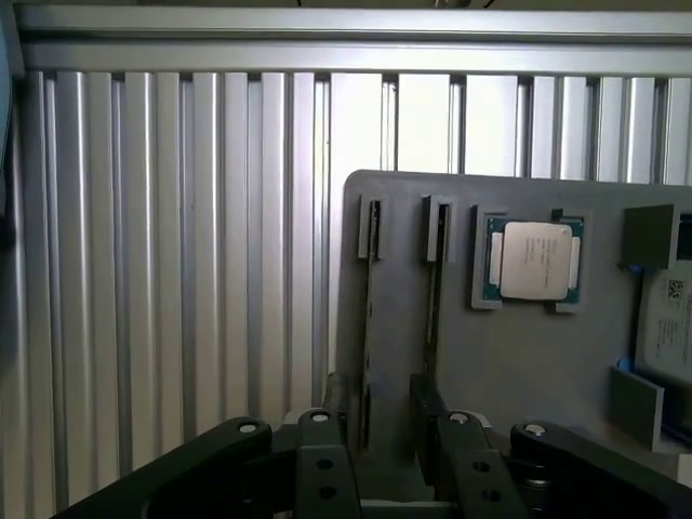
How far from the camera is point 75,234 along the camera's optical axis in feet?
0.833

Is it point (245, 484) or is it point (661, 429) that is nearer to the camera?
point (245, 484)

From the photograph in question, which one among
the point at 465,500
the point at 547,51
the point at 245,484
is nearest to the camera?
the point at 465,500

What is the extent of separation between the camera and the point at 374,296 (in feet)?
0.812

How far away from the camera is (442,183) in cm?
24.4

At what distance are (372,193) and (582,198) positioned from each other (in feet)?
0.397

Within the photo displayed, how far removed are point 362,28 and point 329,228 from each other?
11.7cm

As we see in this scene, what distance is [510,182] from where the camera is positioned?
244mm

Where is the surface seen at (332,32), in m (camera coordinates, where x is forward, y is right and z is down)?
(0.246, -0.007, -0.135)

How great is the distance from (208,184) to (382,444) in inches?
7.30

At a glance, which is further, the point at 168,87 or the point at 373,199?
the point at 168,87

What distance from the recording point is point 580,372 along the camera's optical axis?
0.248 m

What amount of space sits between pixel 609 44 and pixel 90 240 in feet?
1.085

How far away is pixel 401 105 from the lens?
9.81 inches

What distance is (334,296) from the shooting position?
25.3 centimetres

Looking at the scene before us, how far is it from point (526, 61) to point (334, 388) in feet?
0.728

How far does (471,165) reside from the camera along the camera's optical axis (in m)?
0.250

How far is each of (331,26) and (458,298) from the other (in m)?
0.174

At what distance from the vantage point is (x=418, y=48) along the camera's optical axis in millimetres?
248

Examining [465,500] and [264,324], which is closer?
[465,500]

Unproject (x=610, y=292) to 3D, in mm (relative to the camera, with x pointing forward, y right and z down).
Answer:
(246, 155, 16)

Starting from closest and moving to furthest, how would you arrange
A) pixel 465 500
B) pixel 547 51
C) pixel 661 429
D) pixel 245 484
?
pixel 465 500, pixel 245 484, pixel 661 429, pixel 547 51

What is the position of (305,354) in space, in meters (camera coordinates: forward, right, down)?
(0.256, -0.024, 0.054)
